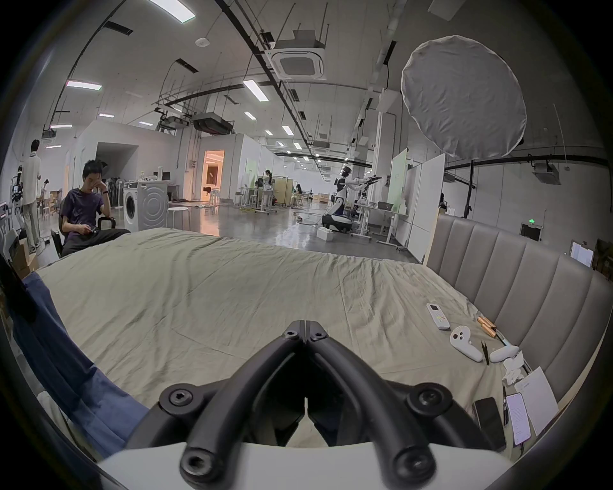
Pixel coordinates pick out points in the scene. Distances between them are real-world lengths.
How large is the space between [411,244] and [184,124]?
28.232 feet

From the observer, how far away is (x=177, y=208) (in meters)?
2.115

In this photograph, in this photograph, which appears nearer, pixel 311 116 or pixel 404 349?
pixel 404 349

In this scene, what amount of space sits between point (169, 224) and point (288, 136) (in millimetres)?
6600

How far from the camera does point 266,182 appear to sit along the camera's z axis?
623.4cm

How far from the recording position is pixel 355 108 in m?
5.361

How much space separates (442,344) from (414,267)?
2.174 ft

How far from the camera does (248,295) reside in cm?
52.6

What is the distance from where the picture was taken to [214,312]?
0.416 meters

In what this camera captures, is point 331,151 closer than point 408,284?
No

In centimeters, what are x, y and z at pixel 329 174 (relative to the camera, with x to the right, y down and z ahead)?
(87.9, -281.0, 673.8)

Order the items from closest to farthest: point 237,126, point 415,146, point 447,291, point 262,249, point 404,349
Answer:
point 404,349 < point 447,291 < point 262,249 < point 415,146 < point 237,126

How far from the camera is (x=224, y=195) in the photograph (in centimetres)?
660.5

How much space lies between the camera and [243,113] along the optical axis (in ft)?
19.749

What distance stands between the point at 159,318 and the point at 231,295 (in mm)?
226

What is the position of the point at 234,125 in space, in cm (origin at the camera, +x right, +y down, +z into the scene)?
(-303.3, -504.3, 612.6)

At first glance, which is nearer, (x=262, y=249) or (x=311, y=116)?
(x=262, y=249)

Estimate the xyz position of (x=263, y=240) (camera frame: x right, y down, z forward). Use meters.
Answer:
(-0.716, -0.085, 2.937)

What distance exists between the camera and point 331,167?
6680 mm

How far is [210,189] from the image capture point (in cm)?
663.2

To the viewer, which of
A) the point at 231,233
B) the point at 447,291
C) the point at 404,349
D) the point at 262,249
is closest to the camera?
the point at 404,349

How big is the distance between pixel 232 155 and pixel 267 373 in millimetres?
7733

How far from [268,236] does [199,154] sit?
20.266ft
